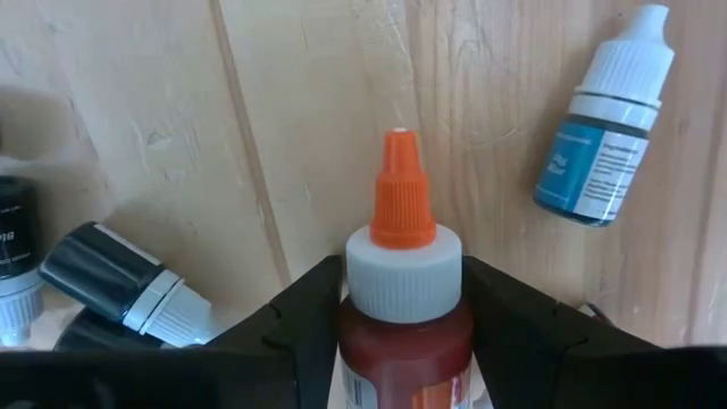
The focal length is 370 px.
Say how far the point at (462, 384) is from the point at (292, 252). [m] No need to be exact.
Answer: 0.06m
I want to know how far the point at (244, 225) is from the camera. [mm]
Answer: 105mm
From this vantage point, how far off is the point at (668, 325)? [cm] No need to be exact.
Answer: 12cm
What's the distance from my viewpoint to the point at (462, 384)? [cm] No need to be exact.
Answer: 9cm
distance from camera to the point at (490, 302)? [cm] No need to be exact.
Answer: 8cm
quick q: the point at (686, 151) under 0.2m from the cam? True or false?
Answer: true
